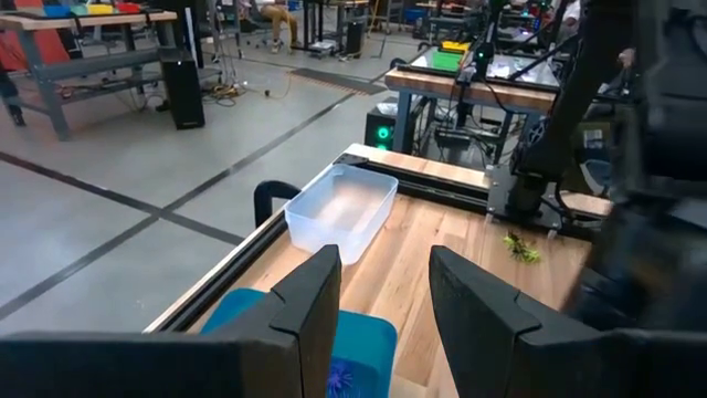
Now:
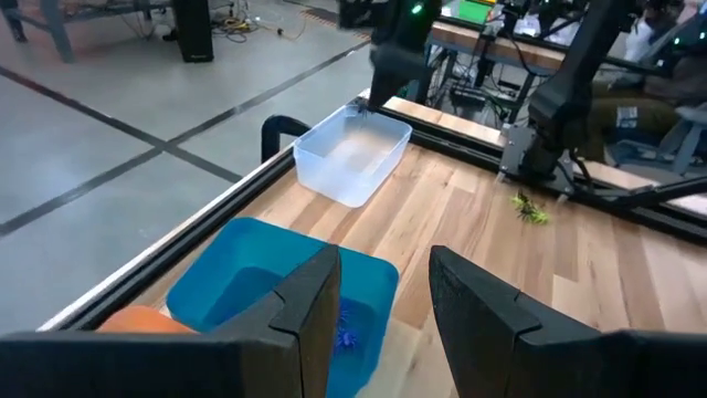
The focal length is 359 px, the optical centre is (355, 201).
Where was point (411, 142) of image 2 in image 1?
[399, 192]
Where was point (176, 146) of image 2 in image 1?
[172, 212]
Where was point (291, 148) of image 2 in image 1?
[282, 212]
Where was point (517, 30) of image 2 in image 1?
[489, 73]
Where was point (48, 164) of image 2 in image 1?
[44, 242]
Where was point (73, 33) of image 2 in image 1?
[70, 113]
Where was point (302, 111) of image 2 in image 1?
[293, 167]
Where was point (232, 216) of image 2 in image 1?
[230, 284]
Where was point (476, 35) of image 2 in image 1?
[452, 82]
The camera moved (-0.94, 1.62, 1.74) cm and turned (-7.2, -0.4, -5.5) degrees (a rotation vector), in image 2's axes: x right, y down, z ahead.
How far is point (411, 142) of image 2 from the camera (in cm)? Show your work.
In image 1: (399, 192)
Lens distortion: small
With the camera's turn undone = (399, 192) rotated by (7.2, 0.4, 5.5) degrees = (405, 151)
Parallax in y = 151 − 142 = 9 px, too small to triangulate
Depth ≈ 69.5 cm
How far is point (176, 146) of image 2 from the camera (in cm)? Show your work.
In image 1: (172, 212)
Lens distortion: small
With the camera's turn undone = (172, 212) rotated by (7.2, 0.4, 5.5) degrees = (176, 149)
Parallax in y = 149 − 146 = 3 px, too small to triangulate
Depth ≈ 209.3 cm
